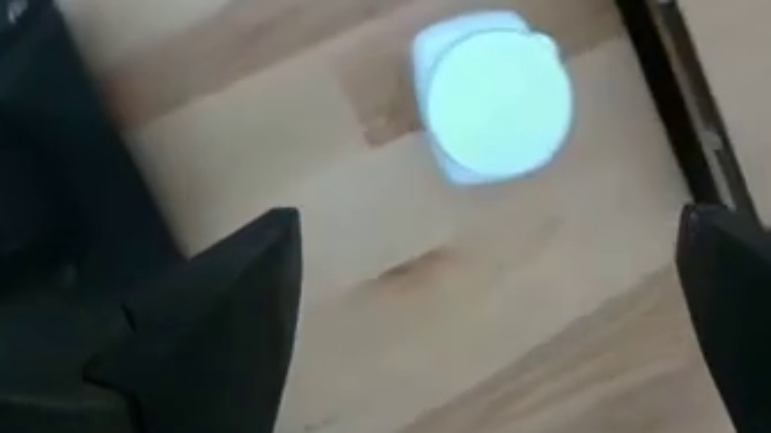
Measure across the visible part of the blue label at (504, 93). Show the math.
Real size ≈ 4.1 cm
Edges: (420, 112), (569, 79)
Size in pixels = sqrt((569 - 420)^2 + (112 - 79)^2) = 153 px
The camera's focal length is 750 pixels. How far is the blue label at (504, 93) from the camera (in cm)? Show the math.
Distance = focal length * real size / size in pixels = 750 * 4.1 / 153 = 20.1 cm
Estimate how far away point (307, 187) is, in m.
0.278
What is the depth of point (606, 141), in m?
0.287
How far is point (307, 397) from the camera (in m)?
0.283
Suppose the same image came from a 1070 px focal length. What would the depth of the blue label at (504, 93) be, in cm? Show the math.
Distance = focal length * real size / size in pixels = 1070 * 4.1 / 153 = 28.7 cm
